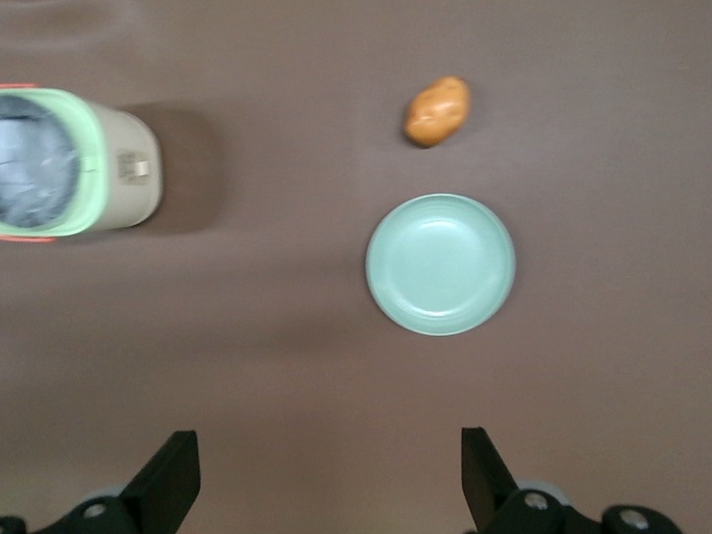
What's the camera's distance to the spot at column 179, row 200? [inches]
The camera is 25.8 in from the spot at column 179, row 200.
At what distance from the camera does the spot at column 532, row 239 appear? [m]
Looks like 0.618 m.
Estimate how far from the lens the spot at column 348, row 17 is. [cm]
About 59.6 cm.
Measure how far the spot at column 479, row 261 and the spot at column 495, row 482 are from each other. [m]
Roughly 0.539 m in a straight line.
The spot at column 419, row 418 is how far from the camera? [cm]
About 67.2 cm from the camera.
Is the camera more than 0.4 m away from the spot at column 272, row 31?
yes
